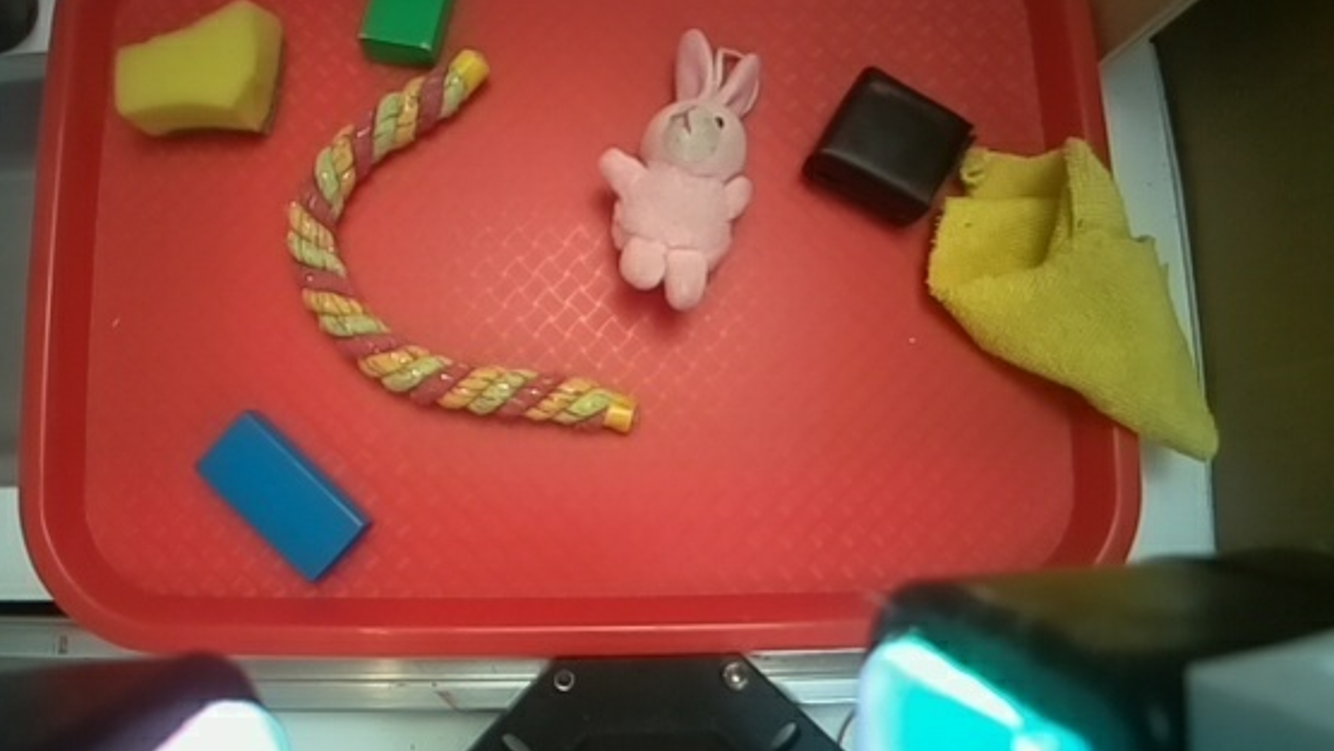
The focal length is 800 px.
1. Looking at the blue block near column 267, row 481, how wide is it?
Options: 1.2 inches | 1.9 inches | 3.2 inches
1.2 inches
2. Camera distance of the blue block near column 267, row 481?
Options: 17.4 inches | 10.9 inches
10.9 inches
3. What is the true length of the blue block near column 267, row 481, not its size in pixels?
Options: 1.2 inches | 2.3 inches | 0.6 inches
2.3 inches
